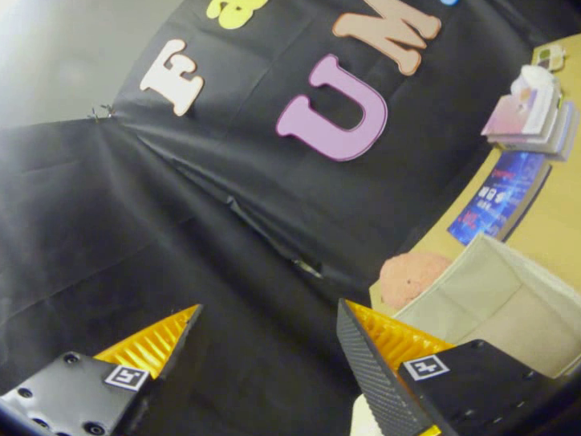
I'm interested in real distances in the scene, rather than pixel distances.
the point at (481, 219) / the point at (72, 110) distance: 1.59 m
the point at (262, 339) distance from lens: 0.62 m
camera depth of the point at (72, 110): 0.81 m
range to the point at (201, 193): 0.91 m
